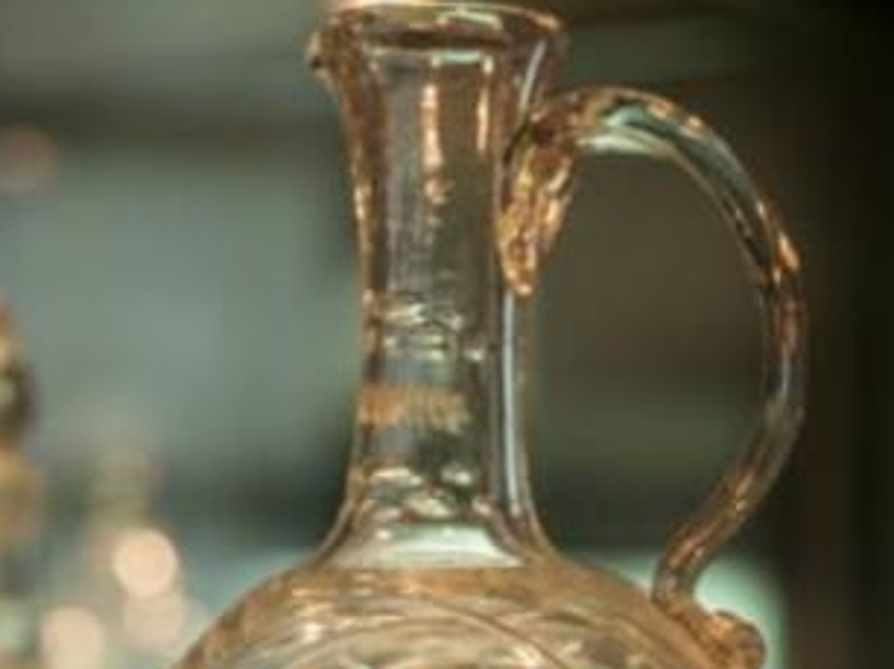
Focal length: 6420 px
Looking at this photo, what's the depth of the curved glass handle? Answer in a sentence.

It's about 123 cm away.

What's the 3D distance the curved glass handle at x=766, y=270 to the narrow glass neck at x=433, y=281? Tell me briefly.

6 cm

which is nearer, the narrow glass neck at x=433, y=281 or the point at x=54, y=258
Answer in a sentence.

It looks like the narrow glass neck at x=433, y=281 is nearer.

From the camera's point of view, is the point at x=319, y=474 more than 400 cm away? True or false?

false

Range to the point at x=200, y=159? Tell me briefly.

Maybe 185 cm.

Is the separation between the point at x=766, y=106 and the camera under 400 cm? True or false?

true

